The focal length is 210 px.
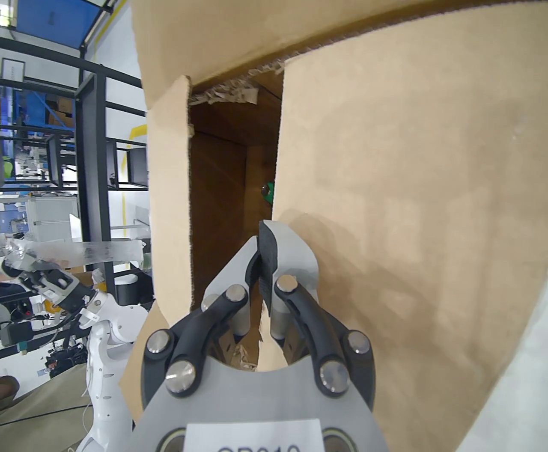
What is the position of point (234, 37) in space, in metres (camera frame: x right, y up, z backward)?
(-0.018, 0.125, -0.121)

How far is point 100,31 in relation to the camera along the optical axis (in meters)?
2.52

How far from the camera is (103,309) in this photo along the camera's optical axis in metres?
0.40

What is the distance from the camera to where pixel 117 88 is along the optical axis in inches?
89.47

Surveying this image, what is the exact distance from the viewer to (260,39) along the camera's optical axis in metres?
0.11

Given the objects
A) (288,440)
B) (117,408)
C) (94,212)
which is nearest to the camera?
(288,440)

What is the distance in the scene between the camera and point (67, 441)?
1.689 ft

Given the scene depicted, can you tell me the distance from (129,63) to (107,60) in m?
0.83

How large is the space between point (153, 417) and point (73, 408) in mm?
868

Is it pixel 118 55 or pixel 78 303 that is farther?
pixel 118 55

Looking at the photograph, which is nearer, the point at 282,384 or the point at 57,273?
the point at 282,384

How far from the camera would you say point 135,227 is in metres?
1.91

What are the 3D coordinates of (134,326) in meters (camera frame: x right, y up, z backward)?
(-0.263, -0.186, -0.426)

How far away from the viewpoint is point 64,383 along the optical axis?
62.5 cm

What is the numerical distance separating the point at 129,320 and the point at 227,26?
0.50 meters

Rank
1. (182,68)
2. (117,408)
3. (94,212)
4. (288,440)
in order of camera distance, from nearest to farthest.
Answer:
(288,440)
(182,68)
(117,408)
(94,212)

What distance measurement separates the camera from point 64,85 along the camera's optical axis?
2833mm

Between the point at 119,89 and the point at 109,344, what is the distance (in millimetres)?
2973

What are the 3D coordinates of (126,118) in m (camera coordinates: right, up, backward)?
(-1.472, 1.258, -2.136)

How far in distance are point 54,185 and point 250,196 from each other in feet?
5.82

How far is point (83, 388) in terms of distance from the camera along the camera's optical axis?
0.62 m

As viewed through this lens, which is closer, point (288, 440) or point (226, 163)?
point (288, 440)

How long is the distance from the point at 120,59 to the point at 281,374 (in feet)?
10.98
